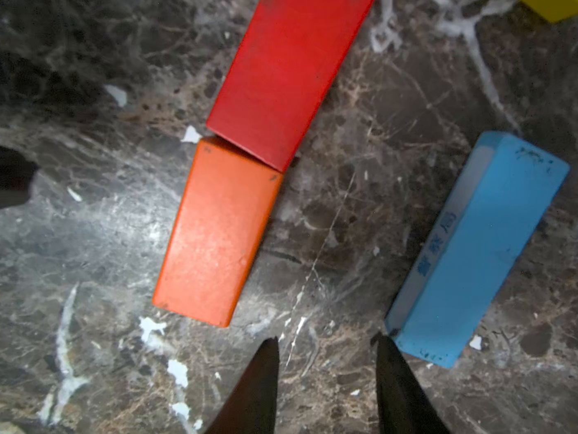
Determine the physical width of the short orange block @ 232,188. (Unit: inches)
That'd be about 1.1 in.
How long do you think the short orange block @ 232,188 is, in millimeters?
61 mm or so.
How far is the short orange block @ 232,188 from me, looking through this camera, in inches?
Close to 3.7 in.
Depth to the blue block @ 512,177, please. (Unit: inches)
The blue block @ 512,177 sits about 3.8 in away.
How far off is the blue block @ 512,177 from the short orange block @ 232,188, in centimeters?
The distance is about 9.7 cm.
